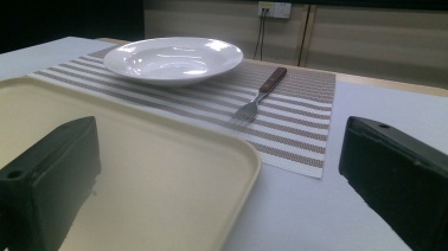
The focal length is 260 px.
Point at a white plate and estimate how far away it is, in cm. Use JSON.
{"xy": [178, 60], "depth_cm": 45.1}
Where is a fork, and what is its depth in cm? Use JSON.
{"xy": [245, 113], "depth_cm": 30.2}
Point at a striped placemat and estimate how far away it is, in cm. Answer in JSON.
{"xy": [286, 133], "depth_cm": 26.6}
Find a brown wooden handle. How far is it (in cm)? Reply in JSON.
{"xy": [274, 79], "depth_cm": 37.5}
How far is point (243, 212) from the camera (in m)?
0.18
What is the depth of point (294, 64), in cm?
148.1
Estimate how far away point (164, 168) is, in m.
0.22
